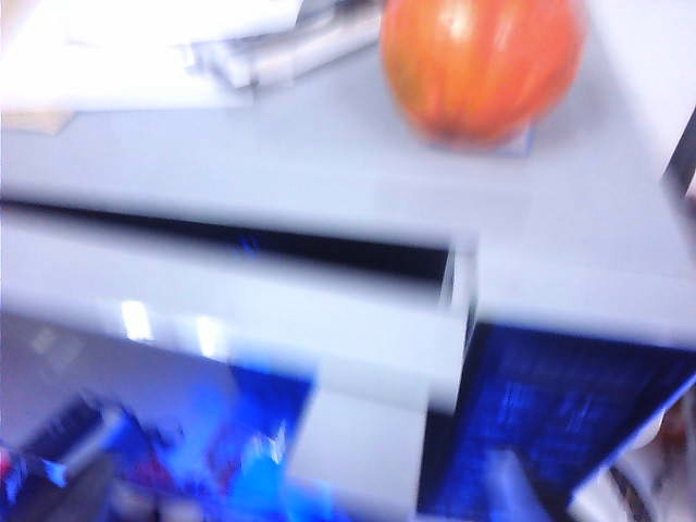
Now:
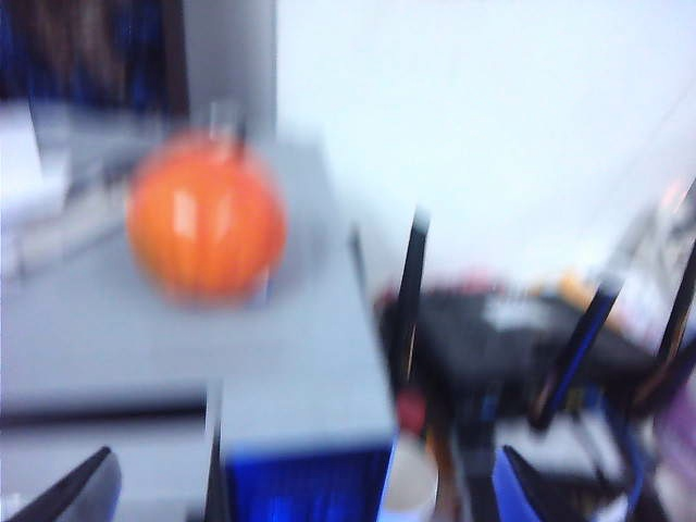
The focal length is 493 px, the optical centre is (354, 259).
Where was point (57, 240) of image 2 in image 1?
[287, 56]
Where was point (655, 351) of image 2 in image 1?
out of view
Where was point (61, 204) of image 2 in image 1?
[294, 21]
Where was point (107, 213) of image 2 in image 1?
[339, 31]
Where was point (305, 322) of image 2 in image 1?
[582, 186]
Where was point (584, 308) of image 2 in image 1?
out of view
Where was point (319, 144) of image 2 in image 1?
out of view
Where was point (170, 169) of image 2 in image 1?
out of view
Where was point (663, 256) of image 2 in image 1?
out of view
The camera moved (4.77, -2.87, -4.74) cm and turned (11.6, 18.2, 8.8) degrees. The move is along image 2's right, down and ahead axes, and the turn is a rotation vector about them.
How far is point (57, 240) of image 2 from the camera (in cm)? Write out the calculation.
Match in image 1: (287, 56)
Lens distortion: small
With the camera's turn undone = (287, 56) rotated by (-11.6, -18.2, -8.8) degrees = (99, 176)
Shift in y = 176 - 240 = -64 px
Pixels from centre = 176 - 259 = -83 px
Depth = (focal length × move down - pixels from centre × move ahead) / shift = (493 × (-2.87) - (-83) × (-4.74)) / (-64) = (-1414.91 - 393.42) / (-64) = -1808.33 / (-64) = 28.3 cm
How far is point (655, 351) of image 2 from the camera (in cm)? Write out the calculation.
Match in image 1: out of view, so can't triangulate
Estimated depth ≈ 56.0 cm
